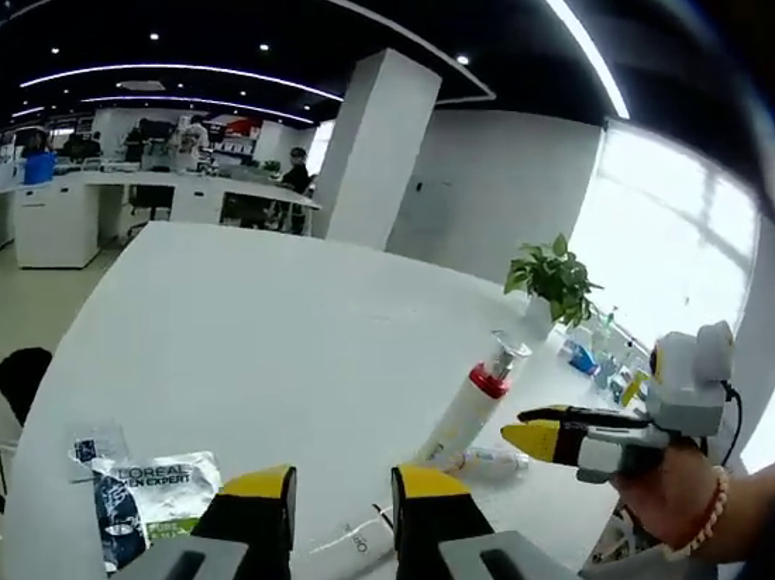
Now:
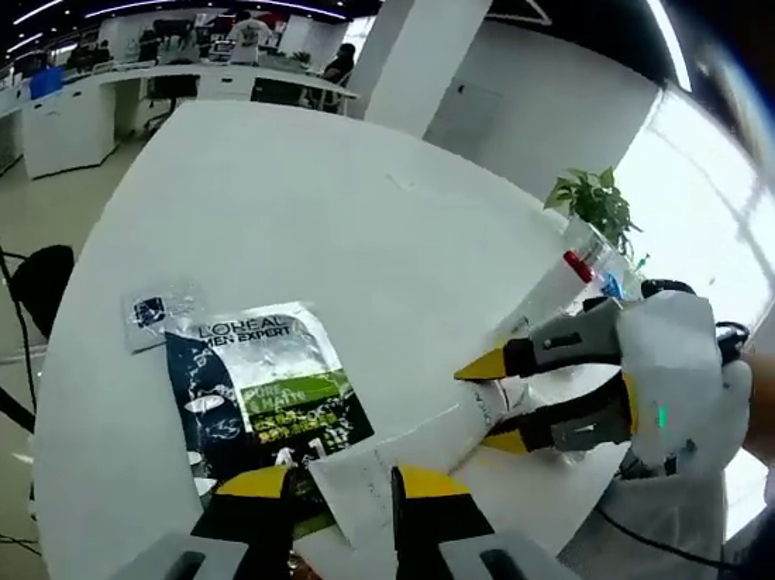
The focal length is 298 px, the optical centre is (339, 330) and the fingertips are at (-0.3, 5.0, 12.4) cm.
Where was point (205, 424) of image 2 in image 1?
[119, 544]
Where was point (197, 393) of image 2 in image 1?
[115, 521]
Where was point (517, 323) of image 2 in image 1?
[433, 448]
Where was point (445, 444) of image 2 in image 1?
[336, 567]
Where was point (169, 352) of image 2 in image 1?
[96, 487]
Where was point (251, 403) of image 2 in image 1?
[153, 534]
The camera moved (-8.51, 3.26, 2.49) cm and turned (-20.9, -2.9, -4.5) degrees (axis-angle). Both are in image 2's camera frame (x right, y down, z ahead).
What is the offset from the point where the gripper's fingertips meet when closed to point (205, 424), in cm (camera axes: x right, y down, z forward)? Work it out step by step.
Match in image 1: (119, 544)
Lens distortion: too large to triangulate
Depth by eye: about 15.5 cm
Right of the camera: about -7.8 cm
Down from the camera: about 5.5 cm
Offset = (right, down, depth) - fingertips = (-7.8, 5.5, 15.5) - (-0.3, 5.0, 12.4) = (-7.5, 0.5, 3.1) cm
Would closing now pinch that exact spot? no
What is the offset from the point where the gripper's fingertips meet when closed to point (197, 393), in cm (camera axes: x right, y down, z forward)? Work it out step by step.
Match in image 1: (115, 521)
Lens distortion: too large to triangulate
Depth by eye: about 16.5 cm
Right of the camera: about -8.6 cm
Down from the camera: about 3.8 cm
Offset = (right, down, depth) - fingertips = (-8.6, 3.8, 16.5) - (-0.3, 5.0, 12.4) = (-8.3, -1.2, 4.1) cm
Would closing now pinch that exact spot? no
